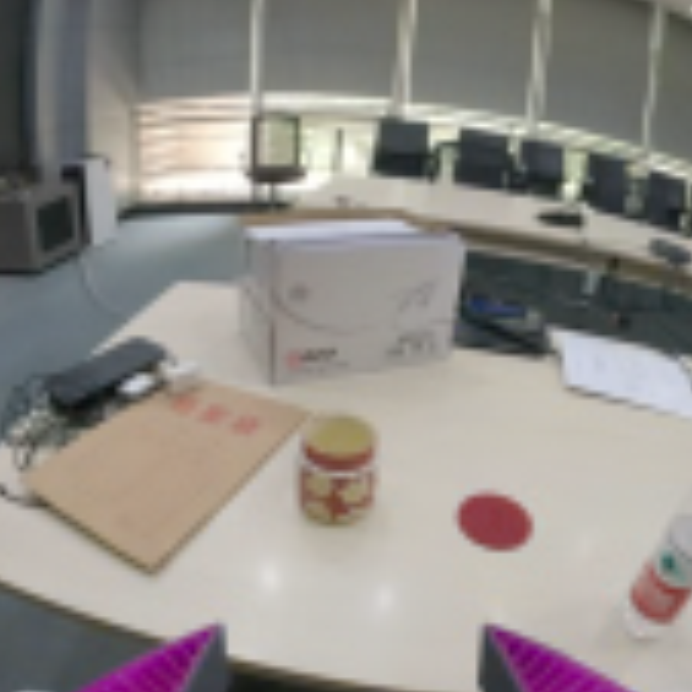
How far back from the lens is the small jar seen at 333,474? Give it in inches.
20.9
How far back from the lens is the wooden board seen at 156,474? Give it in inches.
24.0
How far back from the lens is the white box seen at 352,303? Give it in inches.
31.2
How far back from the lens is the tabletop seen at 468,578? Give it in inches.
19.6
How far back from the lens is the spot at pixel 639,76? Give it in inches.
172.6
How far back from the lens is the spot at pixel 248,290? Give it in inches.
34.4
